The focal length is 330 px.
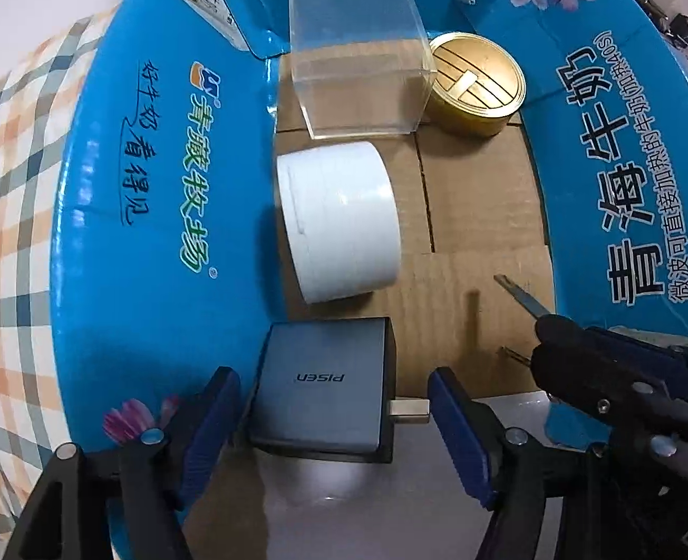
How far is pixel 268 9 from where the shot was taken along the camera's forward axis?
0.151 m

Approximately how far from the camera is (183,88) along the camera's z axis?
0.113 metres

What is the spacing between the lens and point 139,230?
3.71 inches

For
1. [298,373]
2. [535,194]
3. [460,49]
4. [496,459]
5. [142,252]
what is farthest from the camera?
[535,194]

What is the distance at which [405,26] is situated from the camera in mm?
112

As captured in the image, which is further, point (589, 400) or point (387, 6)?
point (387, 6)

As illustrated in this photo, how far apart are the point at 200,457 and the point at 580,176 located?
21.1 centimetres

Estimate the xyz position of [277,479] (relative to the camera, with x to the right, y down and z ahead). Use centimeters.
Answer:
(-2.8, 8.7, 12.0)

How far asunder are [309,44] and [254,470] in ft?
0.615

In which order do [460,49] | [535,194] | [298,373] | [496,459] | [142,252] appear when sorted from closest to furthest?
[496,459] < [142,252] < [298,373] < [460,49] < [535,194]

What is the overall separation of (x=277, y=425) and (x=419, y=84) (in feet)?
0.501

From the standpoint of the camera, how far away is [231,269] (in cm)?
13.8

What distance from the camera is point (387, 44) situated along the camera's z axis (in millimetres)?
113

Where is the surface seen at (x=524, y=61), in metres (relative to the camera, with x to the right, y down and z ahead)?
(0.119, -0.142, 0.150)

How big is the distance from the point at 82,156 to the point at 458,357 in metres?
0.187

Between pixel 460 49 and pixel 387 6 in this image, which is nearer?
pixel 387 6

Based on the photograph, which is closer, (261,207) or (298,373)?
(298,373)

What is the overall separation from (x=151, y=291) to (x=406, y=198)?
13.5 cm

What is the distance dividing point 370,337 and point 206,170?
0.324 feet

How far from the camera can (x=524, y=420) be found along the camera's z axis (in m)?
0.146

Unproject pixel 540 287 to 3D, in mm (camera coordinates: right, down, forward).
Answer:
(113, 4, 162)

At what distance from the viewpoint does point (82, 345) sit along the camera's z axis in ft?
0.229

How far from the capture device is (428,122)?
175 millimetres
